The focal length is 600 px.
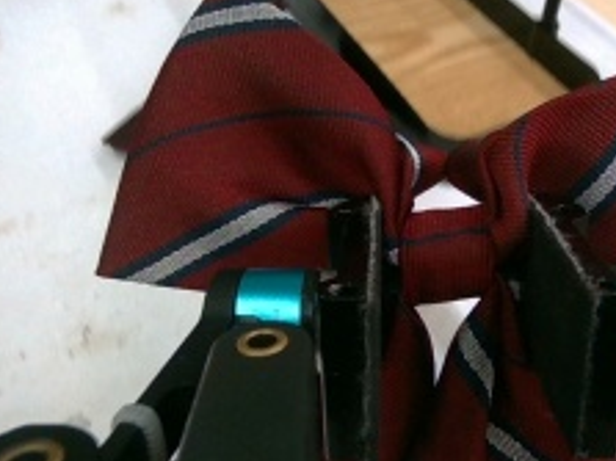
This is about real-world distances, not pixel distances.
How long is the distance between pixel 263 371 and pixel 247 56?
2.09 inches

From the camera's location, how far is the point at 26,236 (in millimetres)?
261

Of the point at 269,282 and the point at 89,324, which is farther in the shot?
the point at 89,324

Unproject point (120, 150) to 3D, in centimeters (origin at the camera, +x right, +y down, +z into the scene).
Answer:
(-8.3, -3.6, 28.5)

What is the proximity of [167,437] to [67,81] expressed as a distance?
0.290 meters

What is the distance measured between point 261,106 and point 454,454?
0.212 feet

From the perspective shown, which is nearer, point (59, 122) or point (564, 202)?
point (564, 202)

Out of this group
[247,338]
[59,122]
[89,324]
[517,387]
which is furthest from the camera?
[59,122]

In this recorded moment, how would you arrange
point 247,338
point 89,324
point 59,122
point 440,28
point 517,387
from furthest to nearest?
point 440,28 → point 59,122 → point 89,324 → point 517,387 → point 247,338

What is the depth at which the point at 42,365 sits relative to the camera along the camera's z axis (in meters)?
0.225

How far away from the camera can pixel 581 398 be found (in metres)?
0.069

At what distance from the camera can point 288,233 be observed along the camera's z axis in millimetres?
100

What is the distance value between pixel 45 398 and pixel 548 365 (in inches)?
7.34

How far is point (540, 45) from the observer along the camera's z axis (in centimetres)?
30.3

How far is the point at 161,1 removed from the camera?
1.204 ft

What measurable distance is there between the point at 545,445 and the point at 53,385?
179mm

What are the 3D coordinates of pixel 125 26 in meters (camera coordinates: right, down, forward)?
(-0.101, -0.115, 0.351)

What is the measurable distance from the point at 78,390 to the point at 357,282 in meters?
0.173

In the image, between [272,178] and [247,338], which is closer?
[247,338]

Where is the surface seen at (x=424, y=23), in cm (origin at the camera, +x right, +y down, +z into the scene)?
(6.6, -11.8, 33.3)

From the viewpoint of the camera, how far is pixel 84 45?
341 millimetres

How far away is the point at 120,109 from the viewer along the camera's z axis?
309 mm

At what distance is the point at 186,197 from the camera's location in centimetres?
9.8
